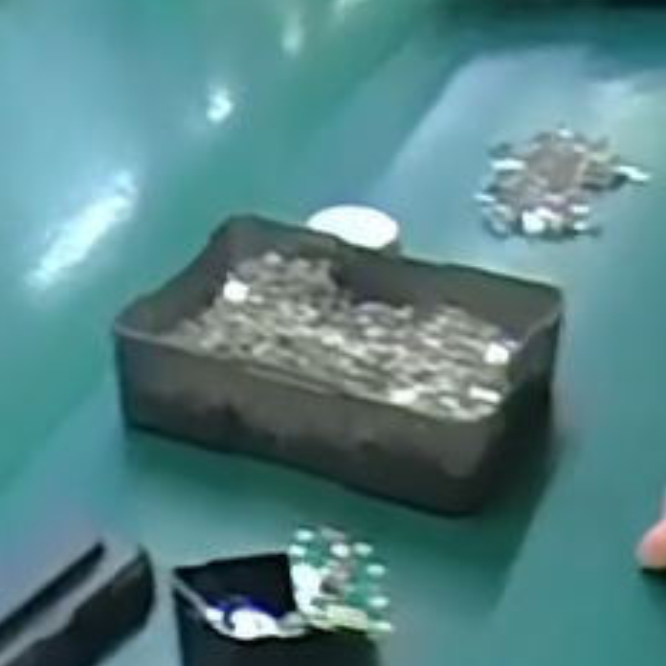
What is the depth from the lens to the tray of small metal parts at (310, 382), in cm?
66.7
